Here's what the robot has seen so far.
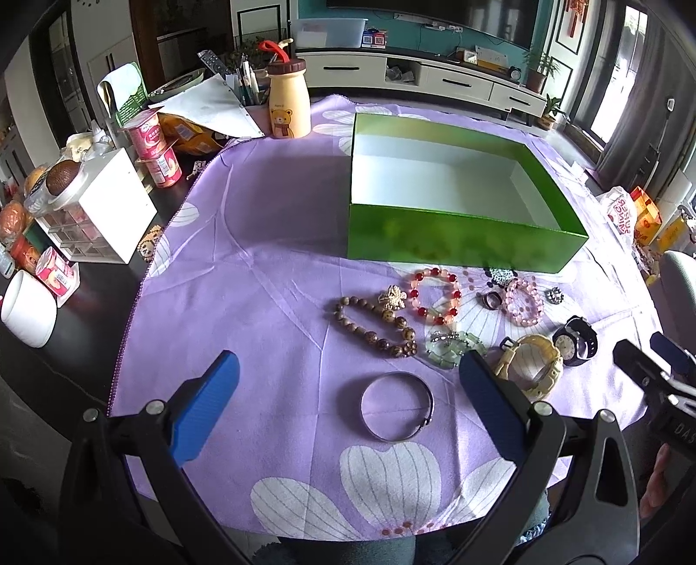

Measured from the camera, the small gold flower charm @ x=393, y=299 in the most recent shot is 23.1 cm away.
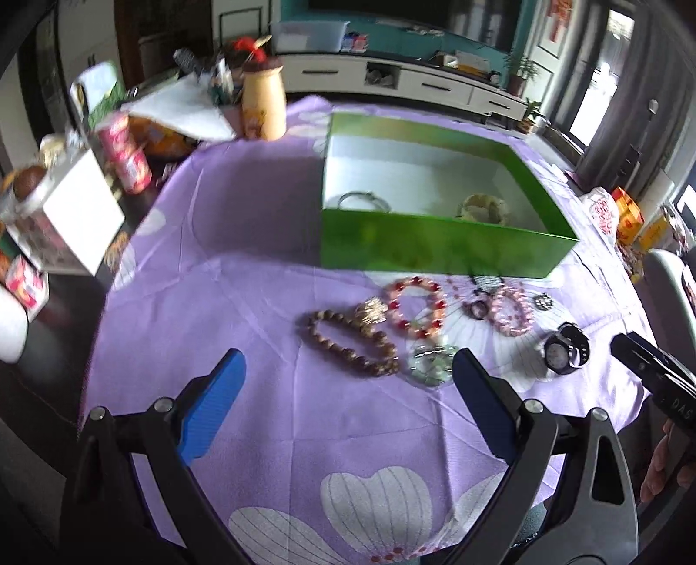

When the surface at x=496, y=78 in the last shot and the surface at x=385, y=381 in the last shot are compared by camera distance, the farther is the surface at x=496, y=78 in the last shot.
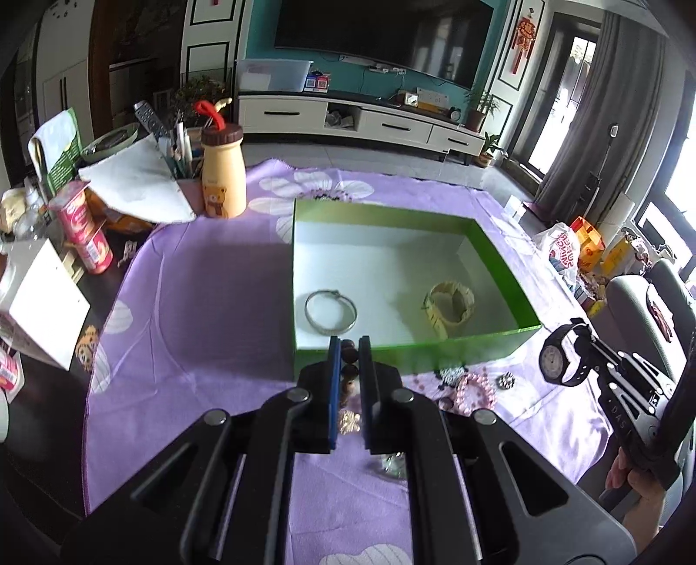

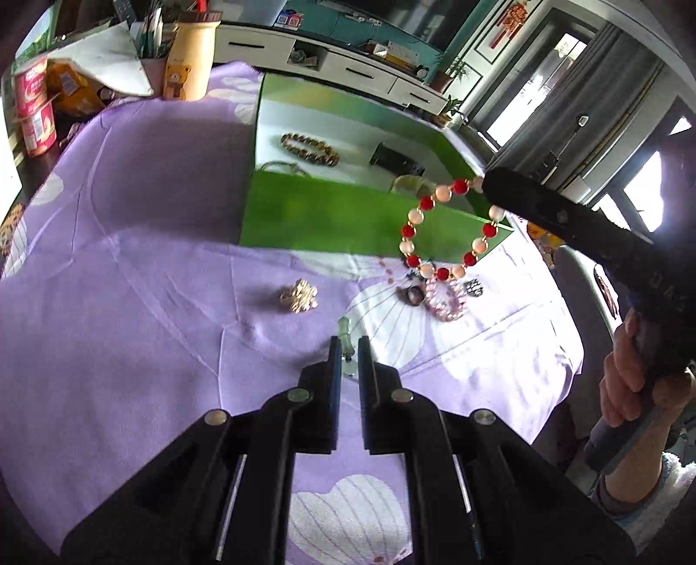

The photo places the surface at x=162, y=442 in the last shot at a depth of 10.0 cm.
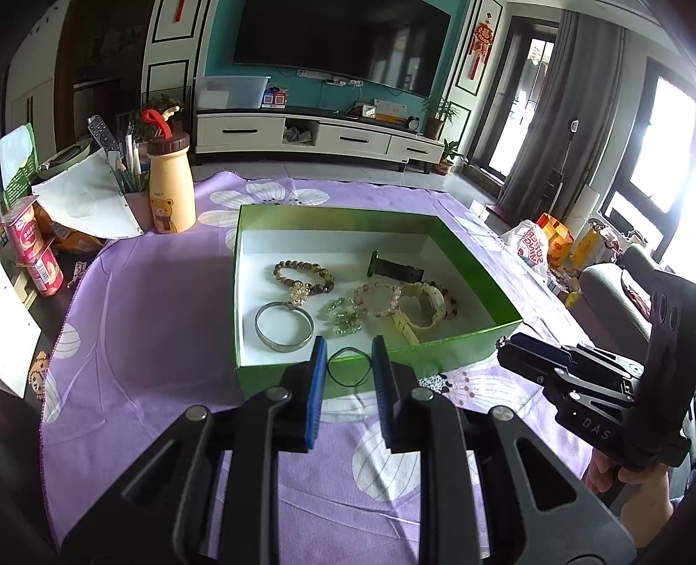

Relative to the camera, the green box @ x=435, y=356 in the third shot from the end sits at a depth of 23.4 cm.
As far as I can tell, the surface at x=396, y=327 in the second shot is 22.0 cm from the camera.
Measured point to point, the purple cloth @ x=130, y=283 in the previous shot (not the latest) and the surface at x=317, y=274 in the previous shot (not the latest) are 14.1 cm apart.
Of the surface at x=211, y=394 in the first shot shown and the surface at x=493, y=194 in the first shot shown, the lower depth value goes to the surface at x=211, y=394 in the first shot shown.
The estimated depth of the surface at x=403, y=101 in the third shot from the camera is 178.8 cm.
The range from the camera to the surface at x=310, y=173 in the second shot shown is 33.2 cm.
